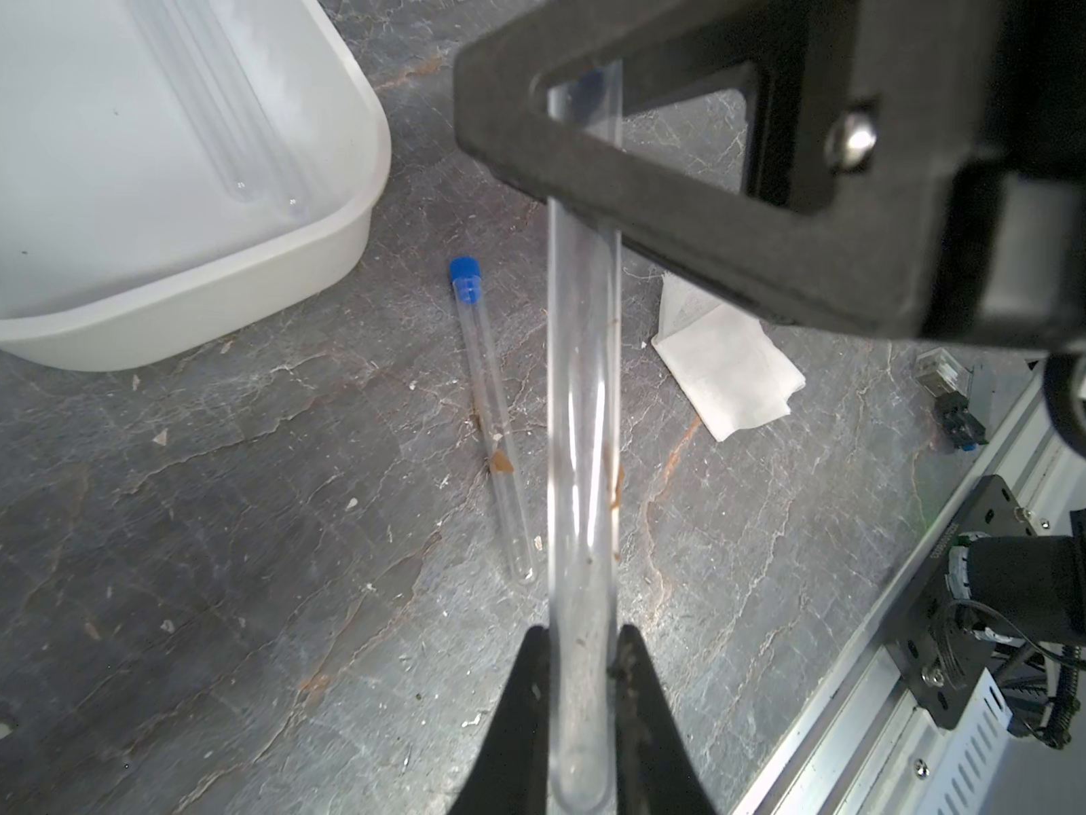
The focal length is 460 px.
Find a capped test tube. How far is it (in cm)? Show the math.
Pixel: (582, 425)
Edges: (548, 506), (618, 506)
Span in pixels = 618 - 548 = 70 px
Physical span ≈ 1.4 cm
Depth = focal length * physical span / span in pixels = 460 * 1.4 / 70 = 9.2 cm
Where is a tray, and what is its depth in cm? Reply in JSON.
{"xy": [134, 317], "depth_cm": 14.2}
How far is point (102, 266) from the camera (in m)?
0.187
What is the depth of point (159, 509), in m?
0.176
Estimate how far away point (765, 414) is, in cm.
28.6
